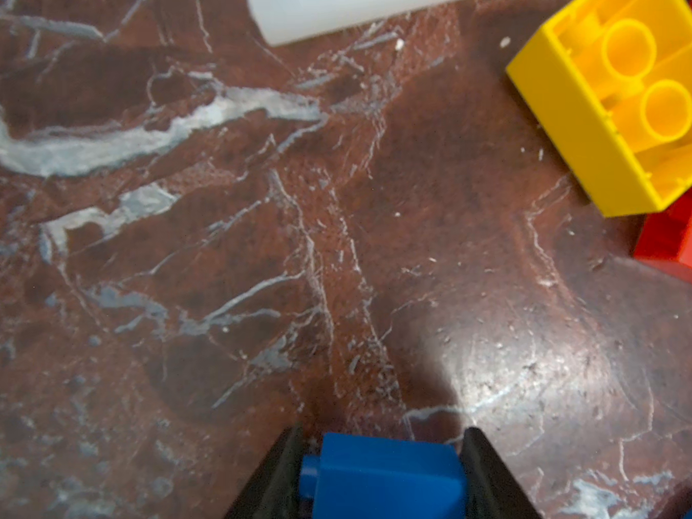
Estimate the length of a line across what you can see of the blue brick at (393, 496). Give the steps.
Physical size ≈ 3.6 cm
Edges: (314, 496), (466, 496)
Size in the image = 466 - 314 = 152 px
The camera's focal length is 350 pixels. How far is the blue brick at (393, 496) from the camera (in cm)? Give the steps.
Distance from the camera = focal length * physical size / size in the image = 350 * 3.6 / 152 = 8.3 cm
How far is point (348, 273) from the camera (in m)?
0.098
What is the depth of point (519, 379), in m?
0.103
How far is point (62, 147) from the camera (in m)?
0.091
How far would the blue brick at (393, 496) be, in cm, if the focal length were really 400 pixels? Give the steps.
Distance from the camera = focal length * physical size / size in the image = 400 * 3.6 / 152 = 9.5 cm
